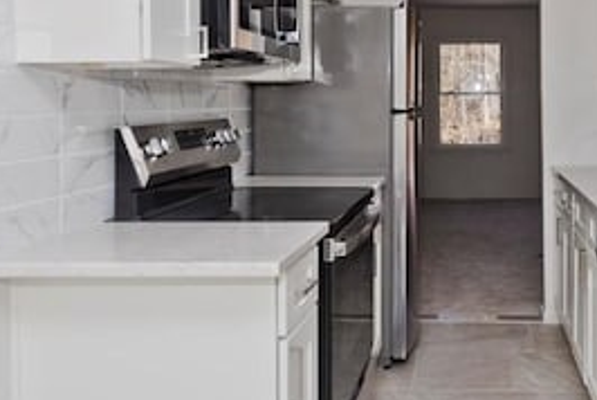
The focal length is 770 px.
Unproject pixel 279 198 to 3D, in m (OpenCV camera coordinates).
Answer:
(-0.06, -0.01, 2.92)

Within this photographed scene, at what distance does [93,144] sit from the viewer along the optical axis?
2.32m

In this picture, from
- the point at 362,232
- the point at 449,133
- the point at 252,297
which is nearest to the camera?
the point at 252,297

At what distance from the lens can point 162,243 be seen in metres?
2.00

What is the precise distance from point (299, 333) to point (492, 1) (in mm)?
7100

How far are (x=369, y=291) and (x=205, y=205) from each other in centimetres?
68

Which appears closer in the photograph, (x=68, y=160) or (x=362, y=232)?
(x=68, y=160)

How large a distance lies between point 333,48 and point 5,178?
79.9 inches

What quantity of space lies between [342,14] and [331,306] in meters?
1.83

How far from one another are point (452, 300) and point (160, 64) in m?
3.42

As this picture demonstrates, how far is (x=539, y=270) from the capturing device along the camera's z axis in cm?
550

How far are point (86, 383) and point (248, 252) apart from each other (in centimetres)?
47

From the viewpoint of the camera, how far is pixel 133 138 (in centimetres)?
242

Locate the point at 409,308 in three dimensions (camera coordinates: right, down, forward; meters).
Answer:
(0.55, 0.53, 3.83)

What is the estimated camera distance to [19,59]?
1946mm

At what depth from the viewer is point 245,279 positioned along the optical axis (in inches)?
72.1

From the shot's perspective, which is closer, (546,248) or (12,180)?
(12,180)

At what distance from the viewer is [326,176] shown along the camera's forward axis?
372cm

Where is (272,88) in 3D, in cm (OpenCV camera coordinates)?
(-11, -54, 378)

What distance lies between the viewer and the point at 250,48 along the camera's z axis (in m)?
2.16

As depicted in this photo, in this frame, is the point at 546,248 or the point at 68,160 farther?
the point at 546,248

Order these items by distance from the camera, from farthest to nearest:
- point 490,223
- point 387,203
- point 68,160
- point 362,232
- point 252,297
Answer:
point 490,223
point 387,203
point 362,232
point 68,160
point 252,297

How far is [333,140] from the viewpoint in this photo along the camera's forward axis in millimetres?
3734
